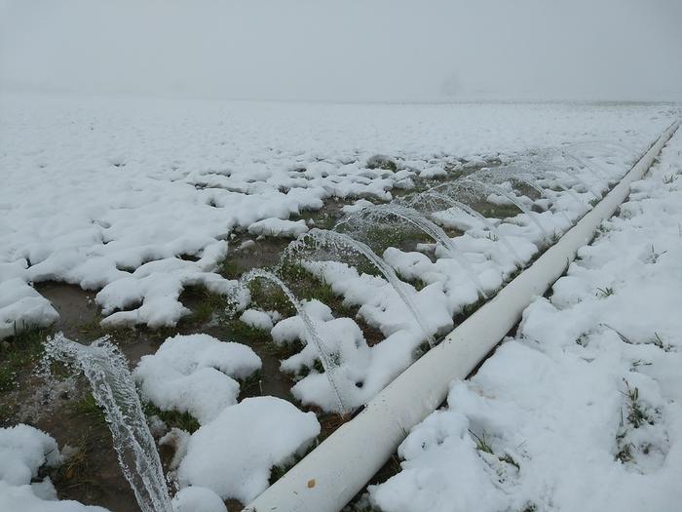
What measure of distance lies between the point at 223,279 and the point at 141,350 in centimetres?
91

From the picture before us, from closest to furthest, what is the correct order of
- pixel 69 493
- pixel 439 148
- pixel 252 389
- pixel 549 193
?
pixel 69 493
pixel 252 389
pixel 549 193
pixel 439 148

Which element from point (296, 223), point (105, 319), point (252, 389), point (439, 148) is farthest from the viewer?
point (439, 148)

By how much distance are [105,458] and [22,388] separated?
0.87m

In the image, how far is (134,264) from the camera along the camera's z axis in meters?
3.64

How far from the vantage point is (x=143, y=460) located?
70.2 inches

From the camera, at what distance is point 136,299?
10.3ft

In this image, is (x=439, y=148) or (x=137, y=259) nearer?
(x=137, y=259)

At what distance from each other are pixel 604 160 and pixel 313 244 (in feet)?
24.0

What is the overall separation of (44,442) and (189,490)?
0.88m

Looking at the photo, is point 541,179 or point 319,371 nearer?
point 319,371

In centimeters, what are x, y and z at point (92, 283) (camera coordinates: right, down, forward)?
(-223, 24, 339)

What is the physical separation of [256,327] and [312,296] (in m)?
0.57

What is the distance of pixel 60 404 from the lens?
225cm

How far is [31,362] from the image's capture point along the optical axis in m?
2.54

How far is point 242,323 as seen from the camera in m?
2.94

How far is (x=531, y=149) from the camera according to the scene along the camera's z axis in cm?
955

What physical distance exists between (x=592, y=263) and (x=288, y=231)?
3.12 metres

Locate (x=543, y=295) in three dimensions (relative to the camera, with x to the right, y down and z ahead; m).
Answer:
(1.67, 0.32, 3.13)

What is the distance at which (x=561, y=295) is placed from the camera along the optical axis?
2.97 meters

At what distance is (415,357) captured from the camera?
8.06 feet

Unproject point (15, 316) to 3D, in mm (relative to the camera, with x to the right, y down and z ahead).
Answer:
(-2427, 450, 2820)

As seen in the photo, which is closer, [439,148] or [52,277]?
[52,277]
